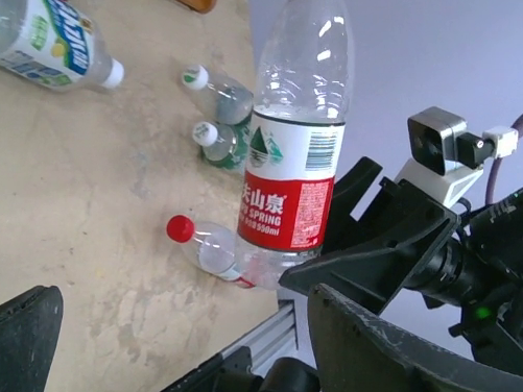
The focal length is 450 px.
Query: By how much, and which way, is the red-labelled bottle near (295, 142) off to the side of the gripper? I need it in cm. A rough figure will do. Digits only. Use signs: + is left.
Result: -6
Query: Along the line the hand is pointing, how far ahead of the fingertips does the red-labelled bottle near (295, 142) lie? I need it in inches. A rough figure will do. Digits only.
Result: 6
